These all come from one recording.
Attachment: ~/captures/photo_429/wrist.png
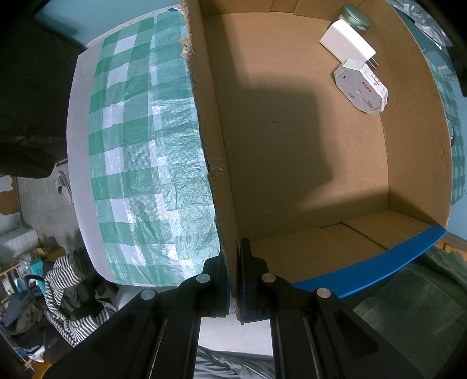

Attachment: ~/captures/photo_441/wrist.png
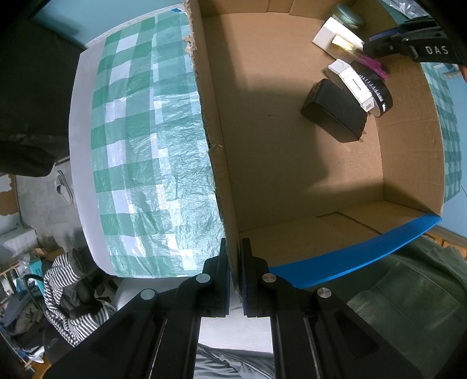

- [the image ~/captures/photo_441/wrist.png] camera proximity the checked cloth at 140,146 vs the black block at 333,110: the black block
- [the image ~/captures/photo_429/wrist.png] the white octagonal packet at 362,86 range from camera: 0.124 m
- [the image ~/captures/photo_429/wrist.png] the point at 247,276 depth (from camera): 0.083 m
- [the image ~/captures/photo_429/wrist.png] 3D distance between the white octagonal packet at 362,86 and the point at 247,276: 0.206 m
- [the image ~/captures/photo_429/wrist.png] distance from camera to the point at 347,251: 0.125 m
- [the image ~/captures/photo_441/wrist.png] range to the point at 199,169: 0.191 m
